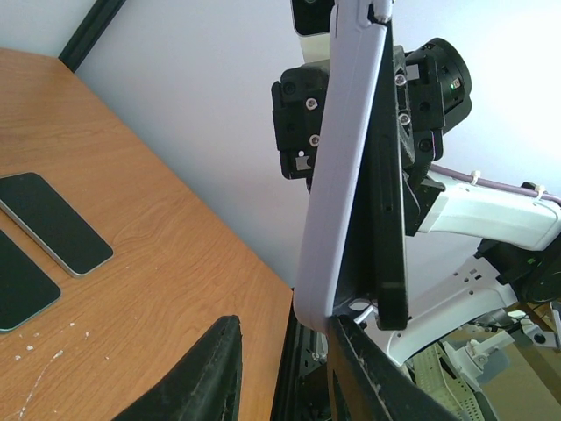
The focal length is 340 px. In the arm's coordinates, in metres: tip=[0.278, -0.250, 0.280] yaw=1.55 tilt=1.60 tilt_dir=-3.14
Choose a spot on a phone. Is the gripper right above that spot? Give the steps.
Phone: at (30, 201)
Spot straight below the gripper: (282, 337)
Offset right in the image: about -0.160 m
Offset up in the image: about 0.295 m
Image right, in the arm's axes = (cos(yaw), sin(yaw)) = (cos(1.55), sin(1.55)) = (0.021, 1.000)
Image up, in the arm's axes = (-sin(yaw), cos(yaw)) = (-1.000, 0.021)
Move = offset right * image right + offset up * image up = -0.160 * (0.021, 1.000) + 0.295 * (-1.000, 0.021) = (-0.298, -0.154) m
Target = tip + move = (0.278, -0.250) + (-0.298, -0.154) = (-0.020, -0.404) m
Distance to move = sqrt((-0.298)^2 + (-0.154)^2) = 0.335 m
Lined up (within 0.02 m)? 0.335 >= 0.02, so no
